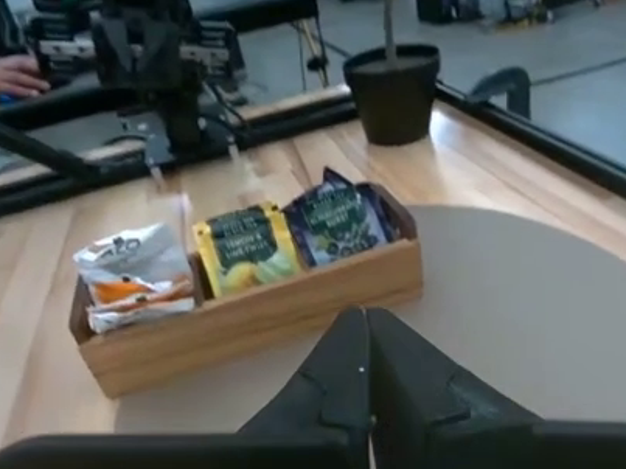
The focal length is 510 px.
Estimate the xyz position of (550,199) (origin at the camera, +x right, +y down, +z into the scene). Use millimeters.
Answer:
(220, -32, 464)

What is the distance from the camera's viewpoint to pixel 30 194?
667mm

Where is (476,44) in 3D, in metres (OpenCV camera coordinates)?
(1.335, -1.557, 4.124)

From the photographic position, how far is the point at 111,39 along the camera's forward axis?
1.492 ft

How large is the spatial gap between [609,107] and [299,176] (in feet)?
8.82

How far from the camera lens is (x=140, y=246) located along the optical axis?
34.4 cm

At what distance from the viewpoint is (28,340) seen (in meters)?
0.42

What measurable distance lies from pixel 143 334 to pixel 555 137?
458 millimetres

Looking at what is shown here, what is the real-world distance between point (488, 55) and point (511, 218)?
379.8 cm

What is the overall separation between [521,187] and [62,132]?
0.83 metres

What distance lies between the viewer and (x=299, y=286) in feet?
1.14

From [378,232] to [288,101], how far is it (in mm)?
536

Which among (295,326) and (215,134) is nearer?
(295,326)

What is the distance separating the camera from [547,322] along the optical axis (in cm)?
33.7

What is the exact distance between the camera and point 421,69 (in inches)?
22.39

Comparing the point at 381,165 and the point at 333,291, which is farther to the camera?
the point at 381,165

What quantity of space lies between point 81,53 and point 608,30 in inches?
172.27

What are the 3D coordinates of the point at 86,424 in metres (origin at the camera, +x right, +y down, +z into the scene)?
(-0.152, 0.128, 0.334)

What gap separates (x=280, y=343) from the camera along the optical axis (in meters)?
0.37

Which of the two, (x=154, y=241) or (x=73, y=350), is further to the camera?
(x=73, y=350)

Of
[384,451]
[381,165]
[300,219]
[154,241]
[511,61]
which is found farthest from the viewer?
[511,61]

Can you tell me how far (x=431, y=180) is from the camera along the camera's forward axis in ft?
1.76

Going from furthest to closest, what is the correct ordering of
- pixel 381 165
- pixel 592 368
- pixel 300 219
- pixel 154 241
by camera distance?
pixel 381 165, pixel 300 219, pixel 154 241, pixel 592 368
